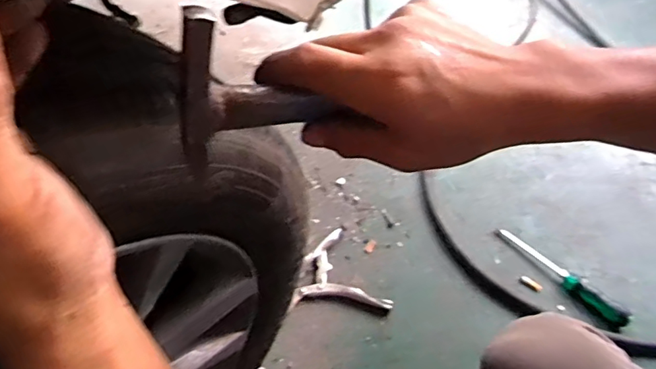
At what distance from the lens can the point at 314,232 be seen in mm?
981

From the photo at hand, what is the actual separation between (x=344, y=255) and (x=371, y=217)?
0.331ft

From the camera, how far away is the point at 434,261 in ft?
3.123

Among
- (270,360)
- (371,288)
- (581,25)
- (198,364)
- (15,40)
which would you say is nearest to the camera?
(15,40)

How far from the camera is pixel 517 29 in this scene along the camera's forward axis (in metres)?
1.508

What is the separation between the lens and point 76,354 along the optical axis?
20.0 centimetres

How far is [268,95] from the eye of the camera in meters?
0.276

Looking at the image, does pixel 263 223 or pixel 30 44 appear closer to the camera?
pixel 30 44

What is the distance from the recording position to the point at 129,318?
240 millimetres

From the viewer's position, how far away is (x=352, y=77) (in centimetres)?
25.7

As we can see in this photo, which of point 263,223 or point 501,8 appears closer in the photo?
point 263,223

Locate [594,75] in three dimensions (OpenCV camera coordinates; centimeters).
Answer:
(14.2, -5.8, 28.0)

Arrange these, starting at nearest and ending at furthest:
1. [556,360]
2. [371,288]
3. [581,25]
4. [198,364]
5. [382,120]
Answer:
[382,120], [556,360], [198,364], [371,288], [581,25]

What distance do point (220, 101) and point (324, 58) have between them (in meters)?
0.056

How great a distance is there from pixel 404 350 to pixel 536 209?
421 mm

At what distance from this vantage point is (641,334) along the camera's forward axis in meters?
0.899

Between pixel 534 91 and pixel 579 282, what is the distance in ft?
2.573

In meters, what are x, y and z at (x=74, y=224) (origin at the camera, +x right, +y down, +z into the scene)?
(-0.091, 0.014, 0.190)

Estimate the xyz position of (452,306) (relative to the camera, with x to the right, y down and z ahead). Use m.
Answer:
(0.212, 0.208, 0.894)

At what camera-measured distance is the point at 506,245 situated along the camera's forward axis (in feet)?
3.254

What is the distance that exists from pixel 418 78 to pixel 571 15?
1.458m

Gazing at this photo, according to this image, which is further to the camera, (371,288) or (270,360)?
(371,288)

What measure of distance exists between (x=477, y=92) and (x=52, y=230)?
0.646ft
